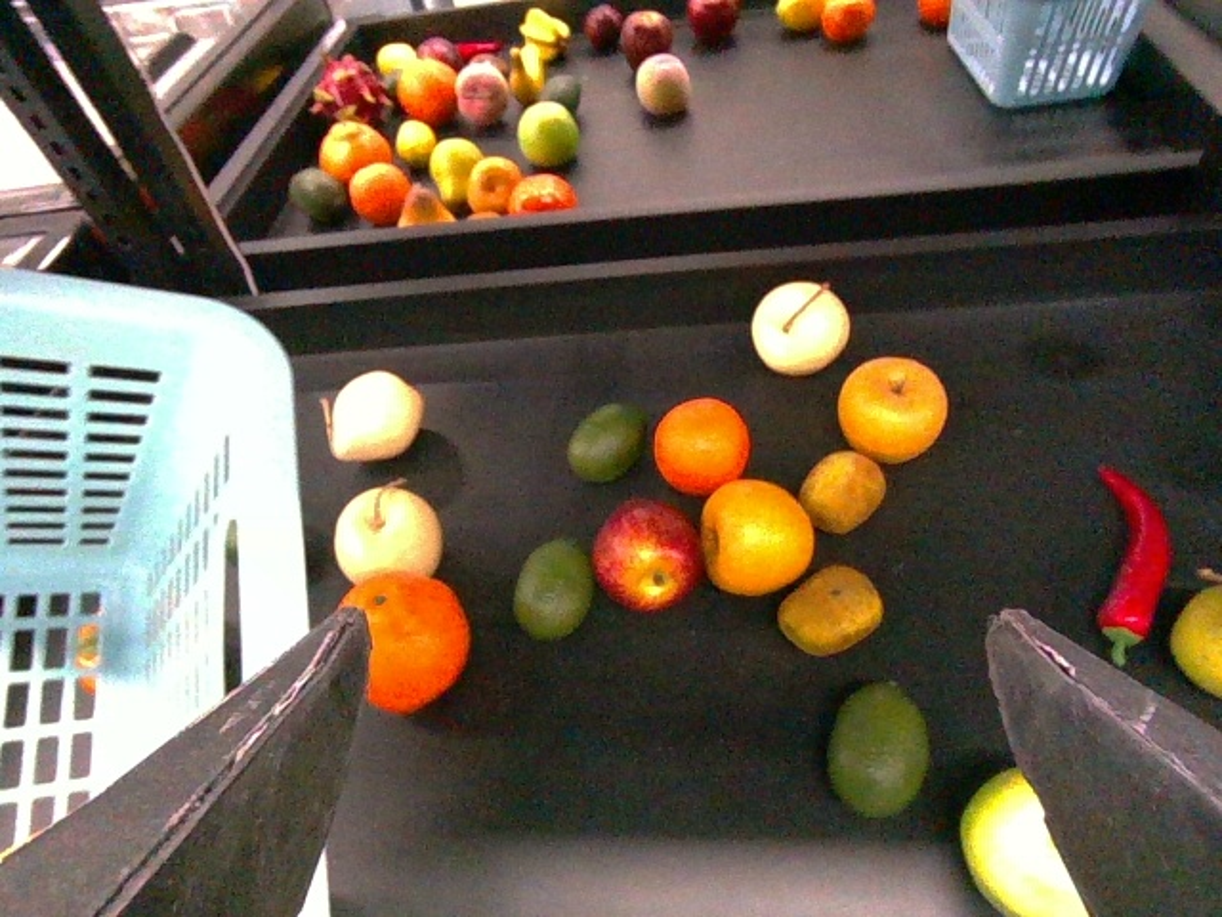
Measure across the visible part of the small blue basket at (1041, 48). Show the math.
True span ≈ 24.6 cm
Opposite edges: (955, 54), (1129, 54)
Span in pixels = 1129 - 955 = 174 px
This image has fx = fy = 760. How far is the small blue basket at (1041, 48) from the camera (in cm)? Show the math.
Depth = focal length · true span / span in pixels = 760 · 24.6 / 174 = 107.4 cm
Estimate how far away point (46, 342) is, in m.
0.294
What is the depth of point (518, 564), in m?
0.648
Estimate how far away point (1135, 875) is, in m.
0.076
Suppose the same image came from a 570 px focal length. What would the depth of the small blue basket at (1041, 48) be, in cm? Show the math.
Depth = focal length · true span / span in pixels = 570 · 24.6 / 174 = 80.6 cm
